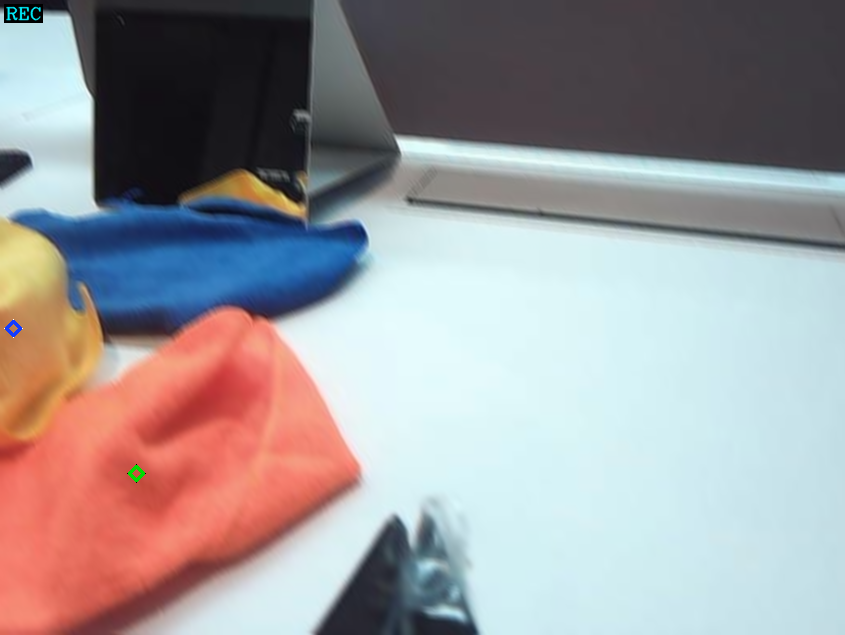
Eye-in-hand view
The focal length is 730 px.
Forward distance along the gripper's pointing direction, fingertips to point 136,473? 0.140 meters
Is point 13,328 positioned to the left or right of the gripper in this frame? left
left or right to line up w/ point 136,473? left
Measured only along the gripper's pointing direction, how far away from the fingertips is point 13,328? 0.215 meters
